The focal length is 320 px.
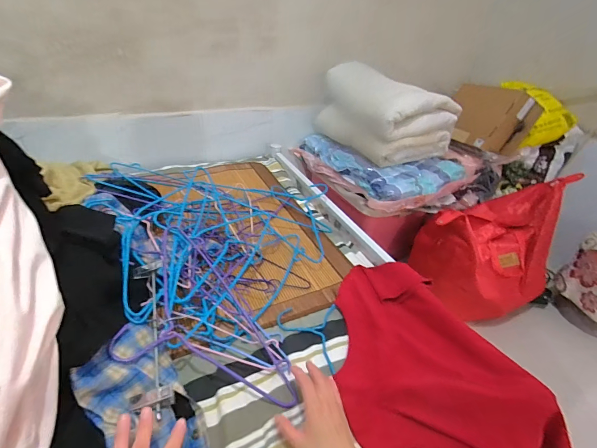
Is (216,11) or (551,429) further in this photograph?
(216,11)

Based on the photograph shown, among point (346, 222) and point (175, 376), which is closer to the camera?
point (175, 376)

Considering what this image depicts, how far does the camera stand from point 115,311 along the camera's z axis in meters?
0.55

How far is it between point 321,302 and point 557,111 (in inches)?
63.99

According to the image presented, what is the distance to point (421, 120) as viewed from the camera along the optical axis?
1252mm

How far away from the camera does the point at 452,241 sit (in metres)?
1.14

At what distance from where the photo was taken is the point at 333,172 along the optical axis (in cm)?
144.9

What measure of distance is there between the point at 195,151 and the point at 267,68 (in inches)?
18.94

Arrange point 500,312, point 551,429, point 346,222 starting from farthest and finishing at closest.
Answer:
point 500,312
point 346,222
point 551,429

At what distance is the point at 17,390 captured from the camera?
35.1 centimetres

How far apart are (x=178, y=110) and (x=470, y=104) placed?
1.38 metres

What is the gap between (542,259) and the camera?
1.34m

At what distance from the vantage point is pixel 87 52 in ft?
3.56

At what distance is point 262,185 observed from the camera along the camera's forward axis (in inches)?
49.09

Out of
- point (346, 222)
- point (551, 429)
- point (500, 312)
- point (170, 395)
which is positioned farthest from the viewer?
point (500, 312)

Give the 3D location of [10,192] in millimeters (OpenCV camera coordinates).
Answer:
(-370, -41, 406)

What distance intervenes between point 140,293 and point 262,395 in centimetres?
31.7

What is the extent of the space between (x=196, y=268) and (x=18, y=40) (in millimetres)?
979

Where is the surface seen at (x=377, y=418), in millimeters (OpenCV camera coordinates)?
(138, 338, 549)

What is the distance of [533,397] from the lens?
53.0 centimetres

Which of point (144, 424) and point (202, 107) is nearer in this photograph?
point (144, 424)

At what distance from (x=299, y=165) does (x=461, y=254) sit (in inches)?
36.10

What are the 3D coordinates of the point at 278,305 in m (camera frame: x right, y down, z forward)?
(-0.047, 0.193, 0.754)
